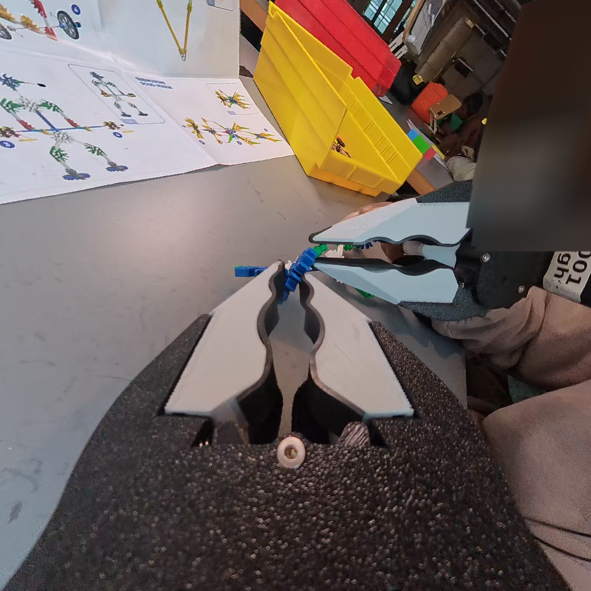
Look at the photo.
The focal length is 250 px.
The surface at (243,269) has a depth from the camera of 17.3 centimeters.
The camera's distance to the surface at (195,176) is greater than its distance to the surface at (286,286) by 10.1 centimeters.
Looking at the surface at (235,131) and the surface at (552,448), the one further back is the surface at (235,131).
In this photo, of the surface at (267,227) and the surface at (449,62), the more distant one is the surface at (449,62).
